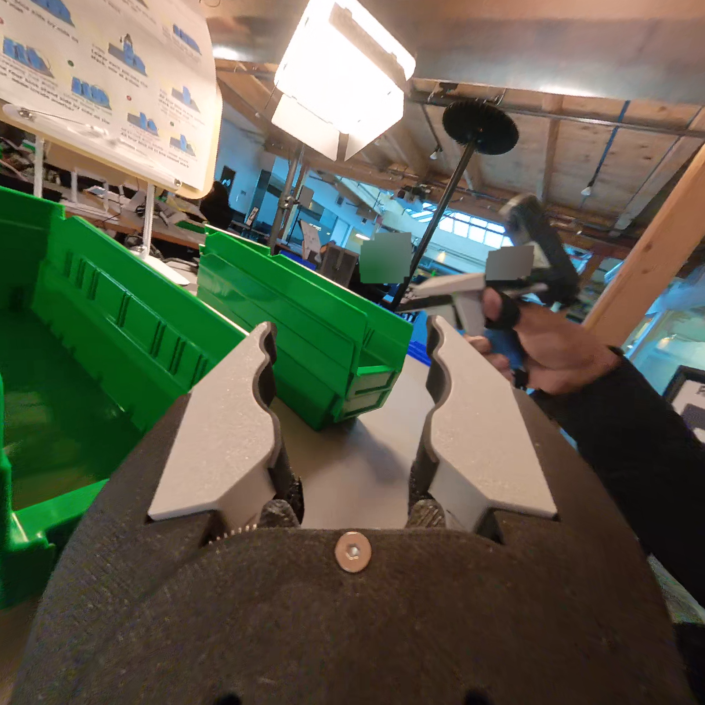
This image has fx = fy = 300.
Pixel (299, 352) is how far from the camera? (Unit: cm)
29.3 centimeters
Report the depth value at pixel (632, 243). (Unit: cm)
483.0 centimeters
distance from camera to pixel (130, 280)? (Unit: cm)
20.7 centimeters
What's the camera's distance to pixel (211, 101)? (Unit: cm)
56.4 centimeters
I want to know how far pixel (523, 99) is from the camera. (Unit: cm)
317.6 centimeters
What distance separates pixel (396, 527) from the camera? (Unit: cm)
22.5 centimeters
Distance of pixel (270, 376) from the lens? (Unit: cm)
10.6 centimeters
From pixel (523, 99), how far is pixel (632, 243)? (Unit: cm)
333.3 centimeters
